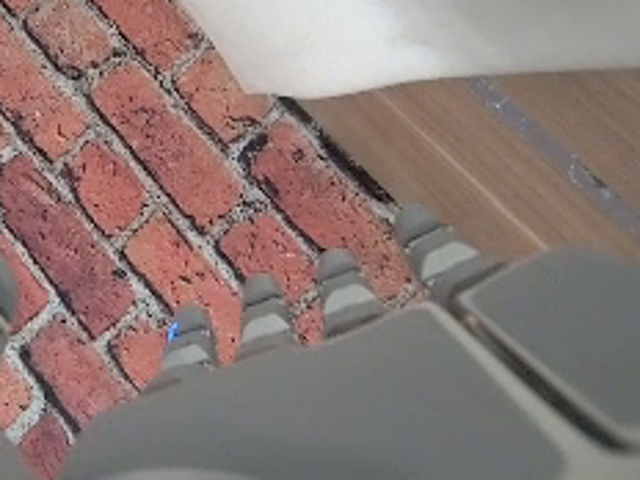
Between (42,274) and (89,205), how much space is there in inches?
3.06

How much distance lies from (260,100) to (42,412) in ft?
1.128

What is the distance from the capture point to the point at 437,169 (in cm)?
43.8

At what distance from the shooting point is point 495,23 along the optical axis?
233mm

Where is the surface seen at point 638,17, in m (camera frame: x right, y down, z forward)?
(0.081, -0.055, 0.190)

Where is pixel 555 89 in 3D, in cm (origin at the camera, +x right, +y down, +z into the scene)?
(8.5, -5.4, 26.5)

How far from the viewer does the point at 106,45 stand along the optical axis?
0.576m

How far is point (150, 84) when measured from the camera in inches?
22.73

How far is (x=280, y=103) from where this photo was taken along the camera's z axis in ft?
1.918

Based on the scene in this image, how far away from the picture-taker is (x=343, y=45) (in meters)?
0.331

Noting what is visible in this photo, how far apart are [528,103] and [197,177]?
34.9 cm

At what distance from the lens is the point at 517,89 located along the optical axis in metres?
0.285

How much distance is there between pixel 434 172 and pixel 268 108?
20.0 cm

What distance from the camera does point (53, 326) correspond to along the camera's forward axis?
1.811ft

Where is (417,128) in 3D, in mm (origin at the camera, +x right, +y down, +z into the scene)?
(55, -64, 403)

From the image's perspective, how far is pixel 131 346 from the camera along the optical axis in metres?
0.557

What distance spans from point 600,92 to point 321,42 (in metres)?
0.150

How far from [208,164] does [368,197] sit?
14.8 cm
